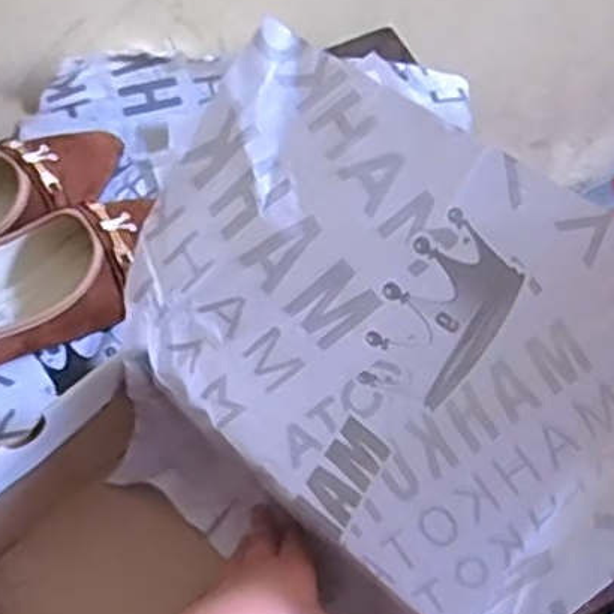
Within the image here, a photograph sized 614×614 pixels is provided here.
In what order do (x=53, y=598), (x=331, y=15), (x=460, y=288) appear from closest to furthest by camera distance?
(x=460, y=288) → (x=53, y=598) → (x=331, y=15)

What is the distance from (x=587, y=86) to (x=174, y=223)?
0.631m

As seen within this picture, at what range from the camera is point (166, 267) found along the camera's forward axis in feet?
1.478

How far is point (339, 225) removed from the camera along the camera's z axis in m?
0.406

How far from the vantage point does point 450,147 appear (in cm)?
38.7

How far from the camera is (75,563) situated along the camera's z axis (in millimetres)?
520

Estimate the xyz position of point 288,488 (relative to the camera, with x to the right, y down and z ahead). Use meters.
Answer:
(-0.008, 0.095, 0.432)

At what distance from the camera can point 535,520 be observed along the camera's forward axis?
0.367 m

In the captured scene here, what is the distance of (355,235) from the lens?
1.314 feet

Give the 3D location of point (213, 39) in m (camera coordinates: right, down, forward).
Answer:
(-0.067, -0.201, 0.681)

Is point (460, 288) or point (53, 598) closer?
point (460, 288)

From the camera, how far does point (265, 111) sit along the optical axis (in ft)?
1.407

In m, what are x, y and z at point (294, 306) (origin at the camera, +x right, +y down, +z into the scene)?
(-0.005, 0.001, 0.426)

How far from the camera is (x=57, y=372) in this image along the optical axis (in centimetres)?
59.2

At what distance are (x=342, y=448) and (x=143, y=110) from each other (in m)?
0.387

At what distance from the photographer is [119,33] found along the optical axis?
65.1cm

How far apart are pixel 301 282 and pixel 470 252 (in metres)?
0.086

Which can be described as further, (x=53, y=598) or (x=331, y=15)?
(x=331, y=15)

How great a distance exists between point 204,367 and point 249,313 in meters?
0.044

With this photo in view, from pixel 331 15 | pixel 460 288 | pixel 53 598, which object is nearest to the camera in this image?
pixel 460 288

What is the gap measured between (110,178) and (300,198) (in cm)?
29.1

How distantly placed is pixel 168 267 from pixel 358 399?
0.120 meters
